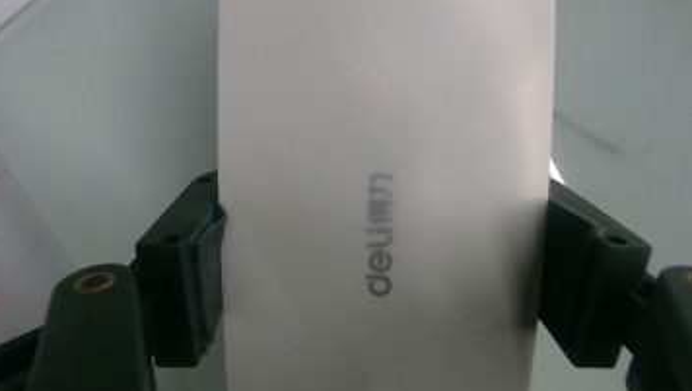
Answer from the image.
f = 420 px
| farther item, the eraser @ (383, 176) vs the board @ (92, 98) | The board |
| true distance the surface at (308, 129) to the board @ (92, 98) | 6.9 cm |
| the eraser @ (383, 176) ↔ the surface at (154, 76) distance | 6.8 cm |
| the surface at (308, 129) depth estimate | 8.1 cm |
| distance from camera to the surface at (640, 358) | 6.9 cm |
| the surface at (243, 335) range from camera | 8.6 cm |
